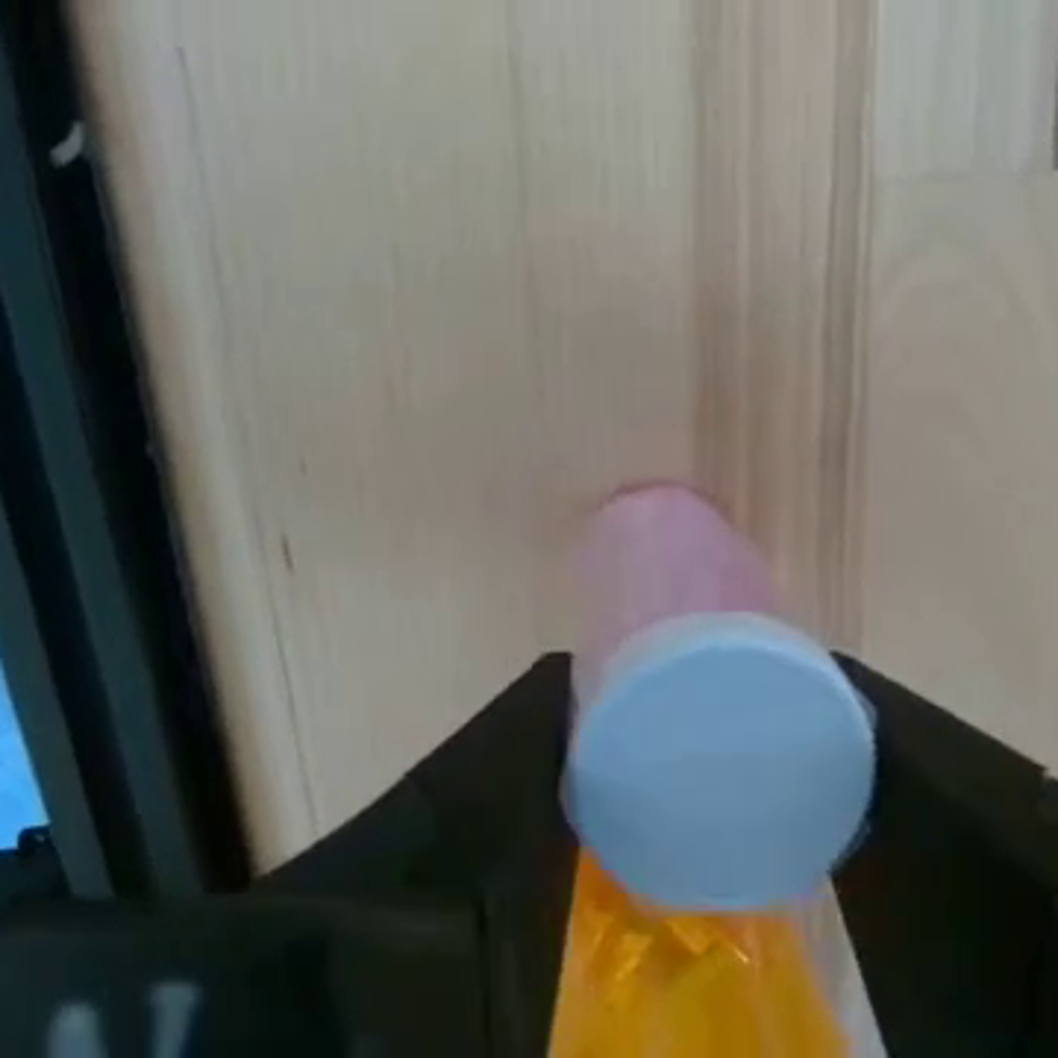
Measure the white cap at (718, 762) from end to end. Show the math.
Actual size ≈ 2.6 cm
Edges: (571, 762), (874, 762)
Size in pixels = 874 − 571 = 303 px
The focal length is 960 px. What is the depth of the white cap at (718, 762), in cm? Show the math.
Distance from the camera = focal length × actual size / size in pixels = 960 × 2.6 / 303 = 8.2 cm
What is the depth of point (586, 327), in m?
0.133
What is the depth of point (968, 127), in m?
0.129
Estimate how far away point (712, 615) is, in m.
0.082
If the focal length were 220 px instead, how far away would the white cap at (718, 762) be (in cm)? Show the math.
Distance from the camera = focal length × actual size / size in pixels = 220 × 2.6 / 303 = 1.9 cm
